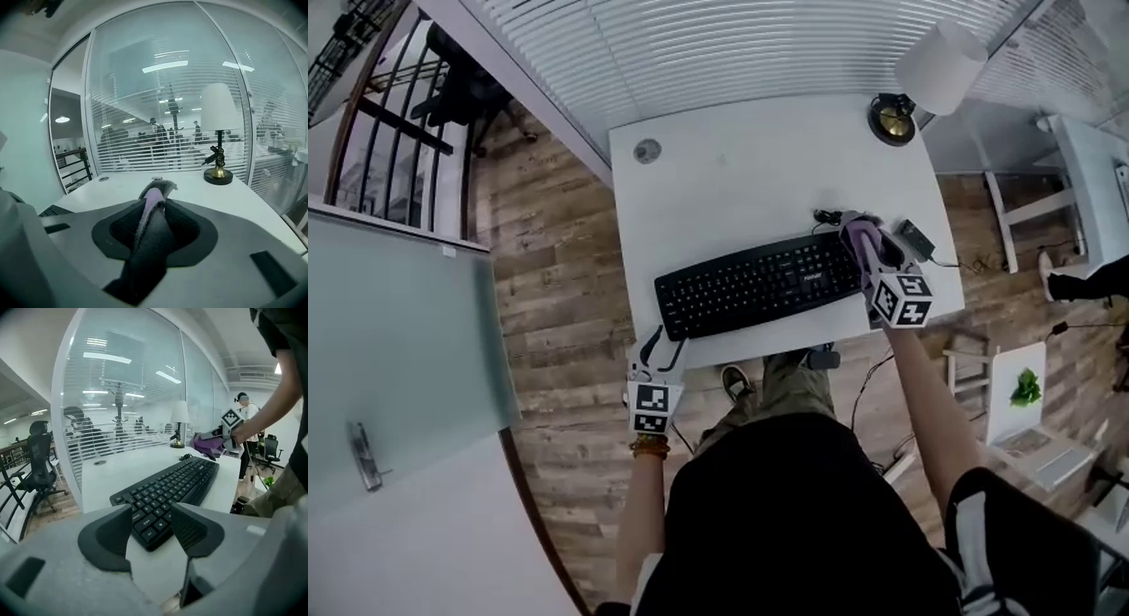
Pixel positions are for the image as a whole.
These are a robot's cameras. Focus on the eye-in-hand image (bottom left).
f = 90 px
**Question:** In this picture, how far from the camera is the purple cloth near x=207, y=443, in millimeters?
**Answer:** 372 millimeters

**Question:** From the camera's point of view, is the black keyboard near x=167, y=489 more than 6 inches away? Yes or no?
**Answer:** yes

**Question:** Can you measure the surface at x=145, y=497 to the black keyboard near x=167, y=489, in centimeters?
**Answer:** 6.2 centimeters

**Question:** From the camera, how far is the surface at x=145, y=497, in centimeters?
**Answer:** 19.5 centimeters

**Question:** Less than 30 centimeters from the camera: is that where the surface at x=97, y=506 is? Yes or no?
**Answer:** yes

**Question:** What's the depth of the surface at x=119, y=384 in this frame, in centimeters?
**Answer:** 45.9 centimeters

